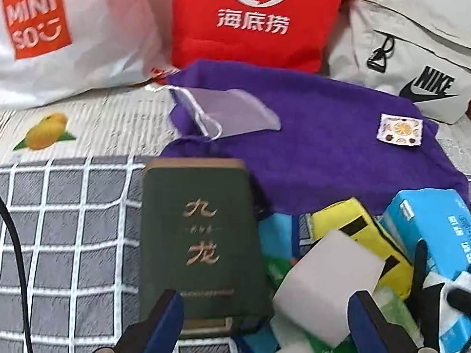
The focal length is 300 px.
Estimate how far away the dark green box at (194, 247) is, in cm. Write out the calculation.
True size ≈ 7.5 cm
Endpoints: (139, 247), (260, 249)
Apparent size = √((260 − 139)² + (249 − 247)²) = 121 px
Depth = focal length × true size / apparent size = 300 × 7.5 / 121 = 18.6 cm
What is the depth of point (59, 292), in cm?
19.1
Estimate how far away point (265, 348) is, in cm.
20.9
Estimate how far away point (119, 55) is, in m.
0.298
